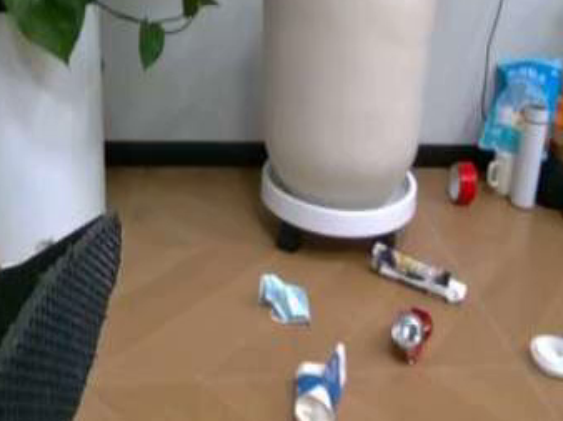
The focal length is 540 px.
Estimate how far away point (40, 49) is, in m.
1.05
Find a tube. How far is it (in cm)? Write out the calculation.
Pixel: (417, 272)
Endpoints: (372, 255), (466, 295)
Span in pixels = sqrt((466 - 372)**2 + (295 - 255)**2) = 102 px
True span ~ 21.1 cm
Distance = focal length * true span / span in pixels = 540 * 21.1 / 102 = 111.7 cm
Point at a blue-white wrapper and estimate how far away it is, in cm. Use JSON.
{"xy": [317, 395], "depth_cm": 82.4}
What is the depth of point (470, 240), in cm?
137.4
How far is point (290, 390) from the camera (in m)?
0.91
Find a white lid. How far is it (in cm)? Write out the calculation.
Pixel: (558, 355)
Endpoints: (557, 335), (557, 378)
Span in pixels = 378 - 335 = 43 px
True span ~ 8.2 cm
Distance = focal length * true span / span in pixels = 540 * 8.2 / 43 = 103.0 cm
